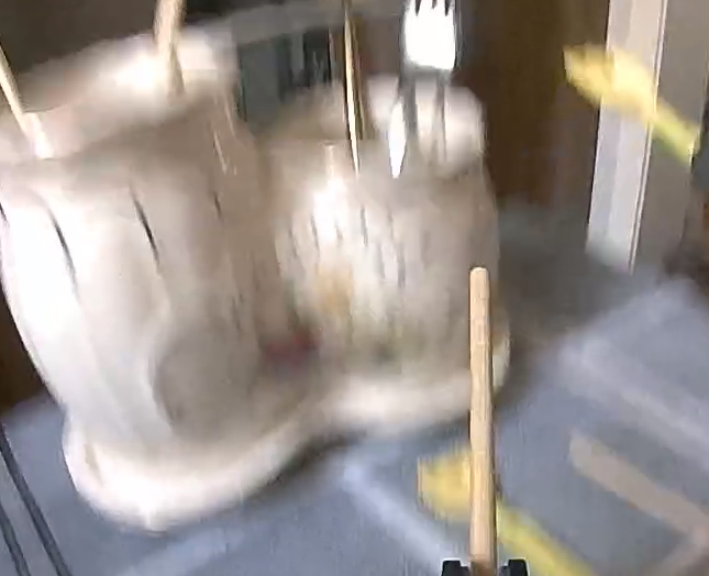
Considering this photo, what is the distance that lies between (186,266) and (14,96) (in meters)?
0.089

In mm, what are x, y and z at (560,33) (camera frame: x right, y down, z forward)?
(308, -422, 1005)

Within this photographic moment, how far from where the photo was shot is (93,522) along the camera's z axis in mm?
238

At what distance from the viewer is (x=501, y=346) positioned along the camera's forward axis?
27.4 cm

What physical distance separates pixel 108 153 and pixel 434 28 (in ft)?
0.444

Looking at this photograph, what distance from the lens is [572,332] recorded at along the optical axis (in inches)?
12.40

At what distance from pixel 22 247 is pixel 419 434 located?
0.167m

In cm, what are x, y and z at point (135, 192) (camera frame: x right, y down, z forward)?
(-5.8, -2.6, 17.2)

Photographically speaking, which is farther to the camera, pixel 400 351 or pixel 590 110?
pixel 590 110

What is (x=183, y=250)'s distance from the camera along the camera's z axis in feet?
0.593

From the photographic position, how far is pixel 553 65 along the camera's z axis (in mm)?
1027

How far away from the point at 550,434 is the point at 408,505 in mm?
67

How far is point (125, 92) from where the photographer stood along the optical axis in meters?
0.221

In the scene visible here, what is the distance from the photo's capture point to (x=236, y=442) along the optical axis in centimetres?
22.6

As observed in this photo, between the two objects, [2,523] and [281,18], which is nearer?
[2,523]

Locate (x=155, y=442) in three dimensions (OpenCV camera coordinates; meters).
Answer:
(-0.066, 0.047, 0.211)

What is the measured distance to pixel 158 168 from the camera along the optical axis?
174 mm

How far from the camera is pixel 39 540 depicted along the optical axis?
232 millimetres

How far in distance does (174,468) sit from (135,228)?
0.296 ft

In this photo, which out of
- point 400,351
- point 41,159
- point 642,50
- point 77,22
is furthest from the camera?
point 642,50

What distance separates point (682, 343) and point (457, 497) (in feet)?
0.487

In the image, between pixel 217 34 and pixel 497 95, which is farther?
pixel 497 95

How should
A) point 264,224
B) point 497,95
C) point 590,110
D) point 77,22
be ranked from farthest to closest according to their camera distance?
point 590,110 → point 497,95 → point 77,22 → point 264,224
